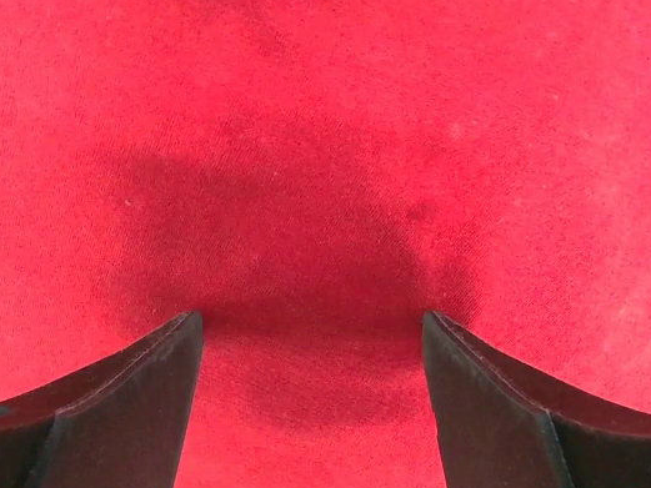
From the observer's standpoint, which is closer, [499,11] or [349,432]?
[499,11]

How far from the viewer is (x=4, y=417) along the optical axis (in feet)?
0.227

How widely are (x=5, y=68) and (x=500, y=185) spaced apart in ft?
0.411

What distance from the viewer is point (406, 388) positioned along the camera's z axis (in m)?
0.161

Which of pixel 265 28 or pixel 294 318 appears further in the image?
pixel 294 318

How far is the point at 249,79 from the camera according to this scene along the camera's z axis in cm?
11.7

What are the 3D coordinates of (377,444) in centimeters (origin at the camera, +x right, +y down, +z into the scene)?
(1.9, 7.2, 17.3)

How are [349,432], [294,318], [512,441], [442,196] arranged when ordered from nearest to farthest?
1. [512,441]
2. [442,196]
3. [294,318]
4. [349,432]

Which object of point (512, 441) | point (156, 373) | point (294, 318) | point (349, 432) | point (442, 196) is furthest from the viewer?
point (349, 432)

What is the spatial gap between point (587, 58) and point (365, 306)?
8.4 centimetres

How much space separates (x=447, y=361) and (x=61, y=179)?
111mm

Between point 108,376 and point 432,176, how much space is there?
0.289 feet

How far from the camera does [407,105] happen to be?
0.118m

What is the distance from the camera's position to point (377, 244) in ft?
0.447

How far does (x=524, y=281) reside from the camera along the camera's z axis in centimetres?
14.0

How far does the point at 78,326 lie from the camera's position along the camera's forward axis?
15.3 centimetres

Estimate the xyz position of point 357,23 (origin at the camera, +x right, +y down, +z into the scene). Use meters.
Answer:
(0.007, -0.049, 0.110)

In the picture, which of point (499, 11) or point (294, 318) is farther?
point (294, 318)

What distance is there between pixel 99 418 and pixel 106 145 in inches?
2.91

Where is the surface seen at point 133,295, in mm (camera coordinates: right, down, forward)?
(-58, 16, 147)

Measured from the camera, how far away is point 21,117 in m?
0.122

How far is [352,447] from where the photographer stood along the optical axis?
174 millimetres
